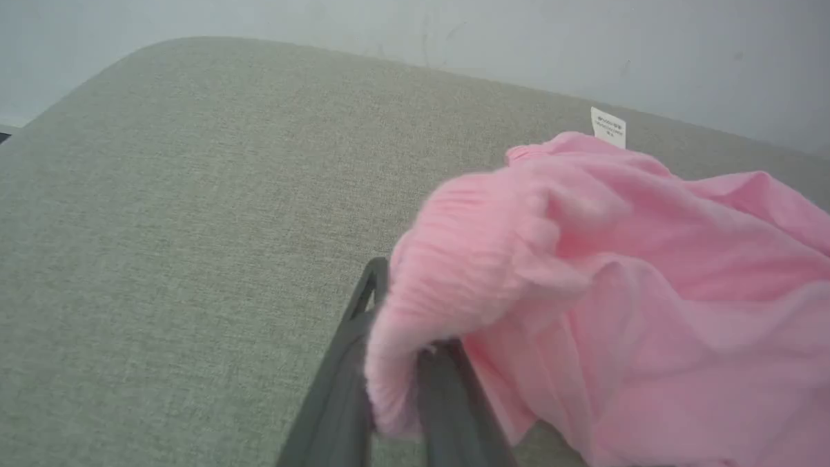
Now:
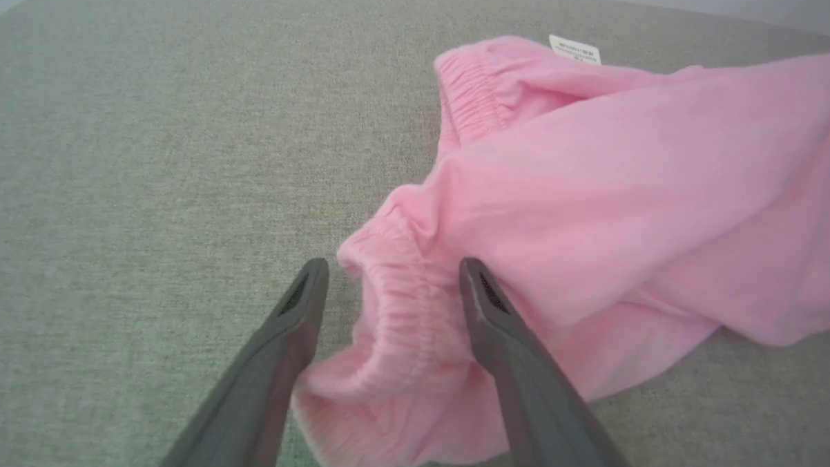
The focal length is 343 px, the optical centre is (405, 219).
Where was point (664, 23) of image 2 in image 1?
[703, 150]
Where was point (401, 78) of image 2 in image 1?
[469, 170]
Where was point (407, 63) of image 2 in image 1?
[474, 157]
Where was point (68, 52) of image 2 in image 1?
[198, 100]
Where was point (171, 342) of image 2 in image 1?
[265, 365]
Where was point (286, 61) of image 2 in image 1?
[376, 141]
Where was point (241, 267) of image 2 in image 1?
[327, 312]
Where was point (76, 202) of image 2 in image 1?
[199, 232]
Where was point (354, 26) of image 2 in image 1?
[433, 118]
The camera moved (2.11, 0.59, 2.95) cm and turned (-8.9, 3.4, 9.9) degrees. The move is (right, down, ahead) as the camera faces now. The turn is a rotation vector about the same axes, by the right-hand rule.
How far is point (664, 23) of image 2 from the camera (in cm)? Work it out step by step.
Match in image 1: (703, 150)
Lens distortion: too large to triangulate
Depth by eye: about 25.6 cm
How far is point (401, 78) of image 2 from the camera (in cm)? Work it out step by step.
Match in image 1: (469, 170)
Lens distortion: small
Without the rotation = (469, 170) rotated by (8.9, -3.4, -9.9) degrees = (436, 106)
Parallax in x = 436 - 401 = 35 px
Pixels from centre = 436 - 405 = 31 px
Depth = (focal length * move right - pixels from centre * move ahead) / parallax = (343 * 2.11 - 31 * 2.95) / 35 = (723.73 - 91.45) / 35 = 632.28 / 35 = 18.1 cm
